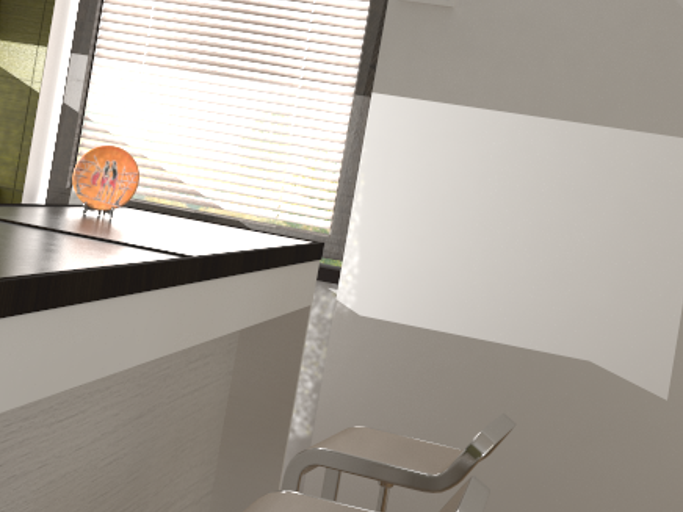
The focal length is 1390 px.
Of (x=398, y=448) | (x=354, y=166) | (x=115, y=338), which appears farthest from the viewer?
(x=354, y=166)

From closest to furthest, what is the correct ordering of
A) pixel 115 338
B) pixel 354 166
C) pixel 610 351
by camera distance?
pixel 115 338 < pixel 610 351 < pixel 354 166

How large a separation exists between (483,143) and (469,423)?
36.9 inches

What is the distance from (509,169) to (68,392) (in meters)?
2.26

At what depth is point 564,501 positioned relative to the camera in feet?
15.5

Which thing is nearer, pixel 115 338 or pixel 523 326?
pixel 115 338

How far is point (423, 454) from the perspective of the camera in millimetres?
3299

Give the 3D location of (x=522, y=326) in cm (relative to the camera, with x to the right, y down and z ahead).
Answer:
(59, 23, 472)

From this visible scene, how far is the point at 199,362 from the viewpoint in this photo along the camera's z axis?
12.8ft

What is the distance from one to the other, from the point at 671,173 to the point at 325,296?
1229 mm

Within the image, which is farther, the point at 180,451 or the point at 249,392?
the point at 249,392

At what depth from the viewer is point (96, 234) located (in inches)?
119

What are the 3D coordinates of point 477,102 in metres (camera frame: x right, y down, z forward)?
(0.45, -0.52, 4.72)

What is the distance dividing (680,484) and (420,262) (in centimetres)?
108

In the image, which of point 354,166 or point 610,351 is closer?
point 610,351

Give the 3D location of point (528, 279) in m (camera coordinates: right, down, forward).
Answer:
(0.61, 0.07, 4.71)

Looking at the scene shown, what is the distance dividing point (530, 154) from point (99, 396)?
2119mm

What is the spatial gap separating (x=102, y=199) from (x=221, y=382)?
79cm

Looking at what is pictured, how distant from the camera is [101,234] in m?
3.06

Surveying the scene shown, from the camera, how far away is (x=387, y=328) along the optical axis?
15.7 ft

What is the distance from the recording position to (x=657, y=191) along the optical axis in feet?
15.2

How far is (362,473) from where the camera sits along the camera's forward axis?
123 inches

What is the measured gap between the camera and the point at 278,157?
5.15 m
